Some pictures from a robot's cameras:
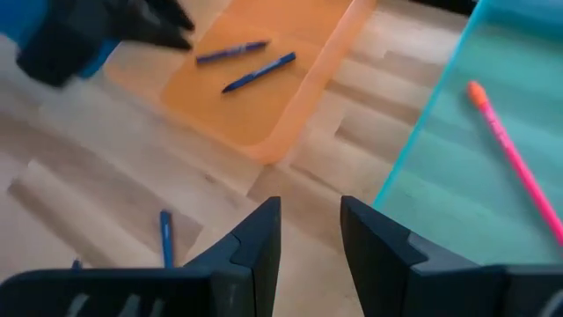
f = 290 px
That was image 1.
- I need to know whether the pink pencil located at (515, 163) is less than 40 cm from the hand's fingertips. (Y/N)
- Y.
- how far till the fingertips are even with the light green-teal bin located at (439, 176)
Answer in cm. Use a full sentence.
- The along-axis distance from the fingertips to the light green-teal bin located at (439, 176) works out to 13.2 cm.
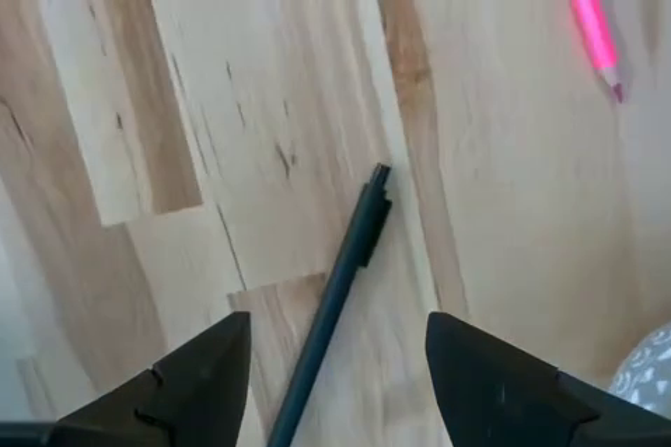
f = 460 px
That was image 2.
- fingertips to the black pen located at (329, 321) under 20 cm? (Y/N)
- Y.
